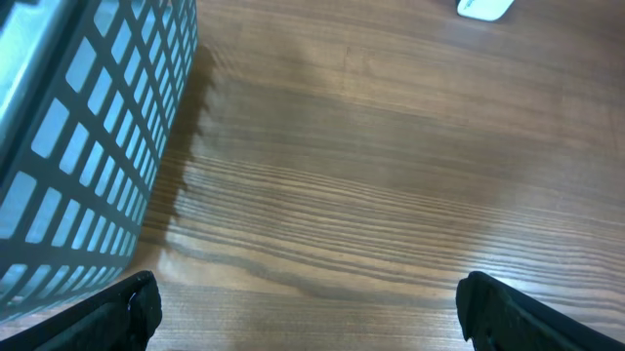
The lateral and vertical move bringing the gripper in line with the grey grid-patterned basket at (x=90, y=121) is 5.2 inches left and 0.8 inches up.
The range from the camera to the grey grid-patterned basket is 7.3 inches.
